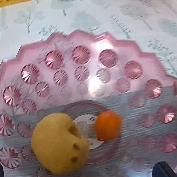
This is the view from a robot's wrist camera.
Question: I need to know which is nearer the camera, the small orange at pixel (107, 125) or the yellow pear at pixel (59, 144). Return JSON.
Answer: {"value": "yellow pear"}

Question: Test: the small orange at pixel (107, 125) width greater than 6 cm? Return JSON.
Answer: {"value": false}

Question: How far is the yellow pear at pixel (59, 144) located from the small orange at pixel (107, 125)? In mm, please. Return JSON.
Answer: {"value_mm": 72}

